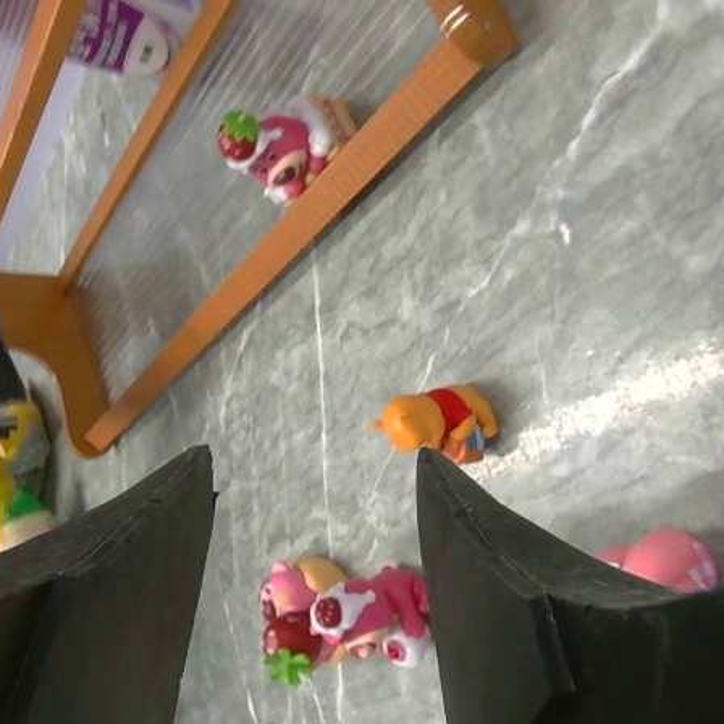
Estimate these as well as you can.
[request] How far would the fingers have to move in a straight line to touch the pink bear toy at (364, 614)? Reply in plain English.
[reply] The fingertips are 15.8 cm from the pink bear toy at (364, 614).
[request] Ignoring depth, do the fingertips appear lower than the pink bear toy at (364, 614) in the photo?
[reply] No.
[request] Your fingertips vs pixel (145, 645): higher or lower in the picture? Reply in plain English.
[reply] In the picture, the fingertips appear higher than pixel (145, 645).
